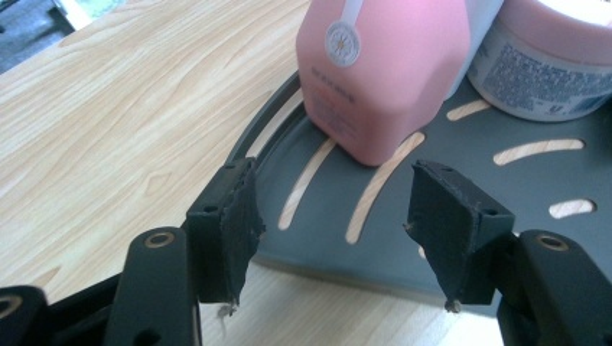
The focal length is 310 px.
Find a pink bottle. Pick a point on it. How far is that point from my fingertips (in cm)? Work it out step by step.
Where the fingertips would meet: at (332, 194), depth ≈ 11.4 cm
Pink bottle: at (383, 48), depth ≈ 13.0 cm
Forward = object depth - fingertip depth = 13.0 - 11.4 = 1.6 cm
Right of the fingertips ≈ 2.2 cm
Down from the fingertips ≈ -6.0 cm
Distance = √(forward² + right² + down²) = √(1.6² + 2.2² + (-6.0)²) = 6.6 cm
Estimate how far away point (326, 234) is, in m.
0.181
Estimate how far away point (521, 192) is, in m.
0.182
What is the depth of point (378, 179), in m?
0.193
